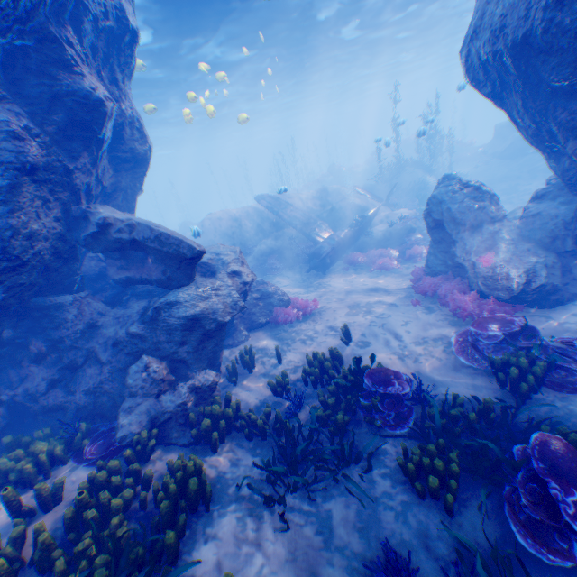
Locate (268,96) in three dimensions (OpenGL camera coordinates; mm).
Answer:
(-2380, 22474, -33844)

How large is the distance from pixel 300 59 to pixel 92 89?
23.7m

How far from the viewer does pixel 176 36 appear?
15.4 metres

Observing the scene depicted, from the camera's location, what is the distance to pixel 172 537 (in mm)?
3980

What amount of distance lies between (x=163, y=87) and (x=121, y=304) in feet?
71.4

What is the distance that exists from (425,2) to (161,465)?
96.9 ft

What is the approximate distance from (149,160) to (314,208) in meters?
14.6

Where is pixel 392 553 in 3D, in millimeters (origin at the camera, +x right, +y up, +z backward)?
(1416, -3597, -3922)

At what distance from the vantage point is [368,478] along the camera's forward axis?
5.11 meters

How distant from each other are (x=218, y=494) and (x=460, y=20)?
38005 millimetres

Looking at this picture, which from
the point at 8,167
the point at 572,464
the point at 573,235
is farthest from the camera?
the point at 573,235

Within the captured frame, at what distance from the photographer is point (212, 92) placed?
26.4 meters

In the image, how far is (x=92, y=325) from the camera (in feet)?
24.4

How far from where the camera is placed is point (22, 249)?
6.01 m

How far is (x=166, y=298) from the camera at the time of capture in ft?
23.6

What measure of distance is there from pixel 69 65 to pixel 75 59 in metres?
0.22

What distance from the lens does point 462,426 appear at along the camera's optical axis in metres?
5.50

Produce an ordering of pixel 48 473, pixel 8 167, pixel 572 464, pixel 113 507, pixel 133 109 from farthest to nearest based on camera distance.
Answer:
pixel 133 109 > pixel 8 167 > pixel 48 473 > pixel 113 507 > pixel 572 464

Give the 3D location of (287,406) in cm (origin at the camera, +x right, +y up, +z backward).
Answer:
(-3, -273, -670)

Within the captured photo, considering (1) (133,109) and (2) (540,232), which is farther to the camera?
(1) (133,109)

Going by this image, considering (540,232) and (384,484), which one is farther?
(540,232)

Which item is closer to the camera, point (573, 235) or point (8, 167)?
point (8, 167)

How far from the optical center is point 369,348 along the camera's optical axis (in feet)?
27.4
